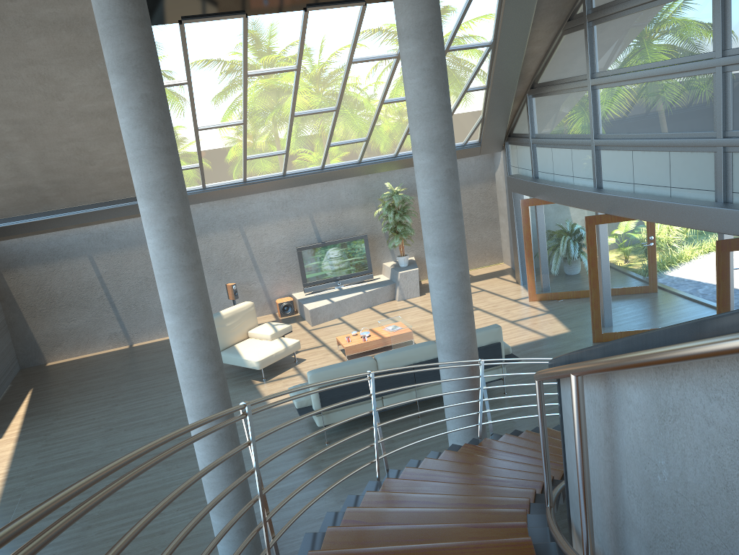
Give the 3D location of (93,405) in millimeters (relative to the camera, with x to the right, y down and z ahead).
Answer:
(-4452, 2066, 10322)

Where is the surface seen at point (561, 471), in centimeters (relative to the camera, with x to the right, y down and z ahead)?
(139, 141, 465)

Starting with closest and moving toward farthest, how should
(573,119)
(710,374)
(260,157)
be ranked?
(710,374)
(573,119)
(260,157)

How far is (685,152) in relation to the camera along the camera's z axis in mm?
7920

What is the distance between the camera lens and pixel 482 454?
5.26m

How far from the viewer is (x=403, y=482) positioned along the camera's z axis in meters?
4.14

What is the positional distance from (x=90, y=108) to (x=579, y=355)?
847cm

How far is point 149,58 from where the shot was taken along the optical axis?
4.71 m

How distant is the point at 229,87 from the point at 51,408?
596 cm

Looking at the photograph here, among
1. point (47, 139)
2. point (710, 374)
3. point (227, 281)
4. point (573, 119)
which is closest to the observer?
point (710, 374)

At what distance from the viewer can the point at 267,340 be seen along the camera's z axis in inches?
429

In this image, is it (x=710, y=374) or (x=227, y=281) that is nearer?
(x=710, y=374)

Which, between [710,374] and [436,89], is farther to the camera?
[436,89]

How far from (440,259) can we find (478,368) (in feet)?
3.79

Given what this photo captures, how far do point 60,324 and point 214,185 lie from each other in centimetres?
434

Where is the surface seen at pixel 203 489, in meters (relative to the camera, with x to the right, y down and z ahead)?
(-1.91, 2.43, 7.33)

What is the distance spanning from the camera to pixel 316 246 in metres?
13.6

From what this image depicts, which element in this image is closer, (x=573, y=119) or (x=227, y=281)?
(x=573, y=119)

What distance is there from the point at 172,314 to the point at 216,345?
1.48 ft

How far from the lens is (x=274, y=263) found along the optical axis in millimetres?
13861

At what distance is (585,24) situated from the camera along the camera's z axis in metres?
9.34

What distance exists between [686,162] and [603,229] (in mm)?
1711

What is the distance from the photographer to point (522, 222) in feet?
39.1
